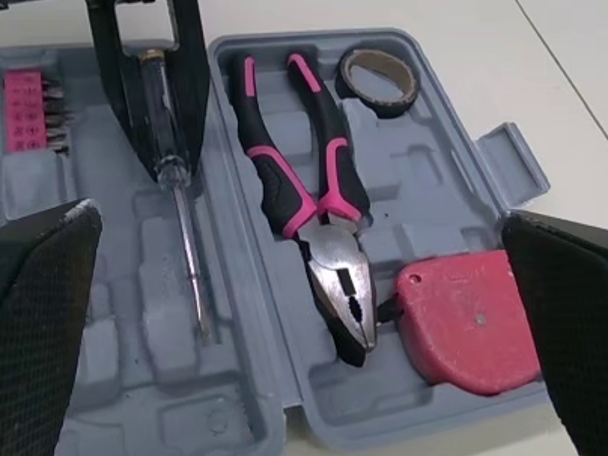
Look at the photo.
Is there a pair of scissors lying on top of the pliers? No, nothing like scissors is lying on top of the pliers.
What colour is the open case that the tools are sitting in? The case is a bluish grey.
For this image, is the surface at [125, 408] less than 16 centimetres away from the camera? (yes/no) no
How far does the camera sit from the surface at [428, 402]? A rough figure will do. 23 centimetres
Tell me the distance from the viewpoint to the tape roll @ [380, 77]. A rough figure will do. 32 centimetres
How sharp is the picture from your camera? The picture is a little soft and grainy, but the main objects are still easy to make out.
